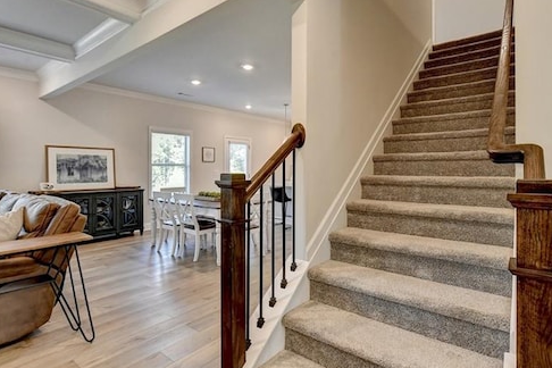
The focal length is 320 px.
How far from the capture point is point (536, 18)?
4.32ft

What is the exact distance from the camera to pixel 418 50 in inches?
143

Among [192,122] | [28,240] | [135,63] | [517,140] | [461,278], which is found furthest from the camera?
[192,122]

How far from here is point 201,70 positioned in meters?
4.55

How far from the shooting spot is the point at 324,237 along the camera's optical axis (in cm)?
207

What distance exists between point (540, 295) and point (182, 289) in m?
3.00

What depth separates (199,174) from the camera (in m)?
7.14

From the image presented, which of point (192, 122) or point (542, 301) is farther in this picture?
point (192, 122)

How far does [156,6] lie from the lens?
2.64 meters

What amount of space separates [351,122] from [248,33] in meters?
1.65

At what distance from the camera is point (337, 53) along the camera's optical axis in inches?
84.3

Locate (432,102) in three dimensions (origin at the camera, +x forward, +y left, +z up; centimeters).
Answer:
(296, -147, 77)

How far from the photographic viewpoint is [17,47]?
3417 millimetres

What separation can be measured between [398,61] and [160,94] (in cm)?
457

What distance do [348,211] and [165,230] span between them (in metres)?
3.30

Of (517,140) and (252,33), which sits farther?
(252,33)

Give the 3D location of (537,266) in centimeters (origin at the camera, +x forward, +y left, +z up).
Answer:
(72, -59, -18)

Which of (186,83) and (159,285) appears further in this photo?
(186,83)

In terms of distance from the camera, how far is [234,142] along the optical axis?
7.95 m

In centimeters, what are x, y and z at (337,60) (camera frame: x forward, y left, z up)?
(214, -42, 84)

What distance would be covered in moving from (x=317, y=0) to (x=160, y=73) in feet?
11.1

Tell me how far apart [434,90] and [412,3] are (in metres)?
1.16

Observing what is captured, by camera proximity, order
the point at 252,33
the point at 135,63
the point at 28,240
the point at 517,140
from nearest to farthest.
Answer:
the point at 517,140
the point at 28,240
the point at 252,33
the point at 135,63
